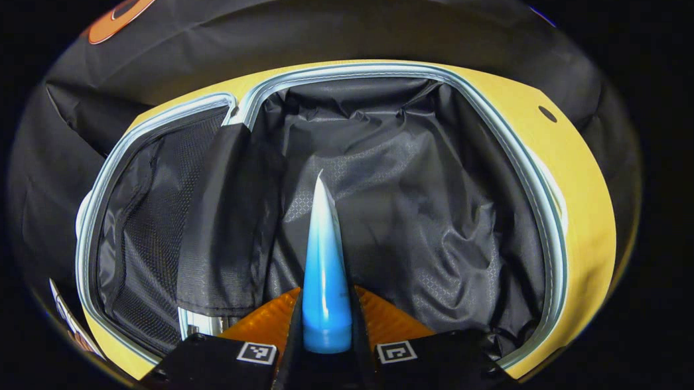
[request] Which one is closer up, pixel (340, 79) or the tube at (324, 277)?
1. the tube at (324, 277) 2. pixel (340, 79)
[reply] 1
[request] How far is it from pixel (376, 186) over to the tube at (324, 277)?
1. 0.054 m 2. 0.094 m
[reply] 2
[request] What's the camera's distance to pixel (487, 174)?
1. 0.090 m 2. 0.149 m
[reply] 2
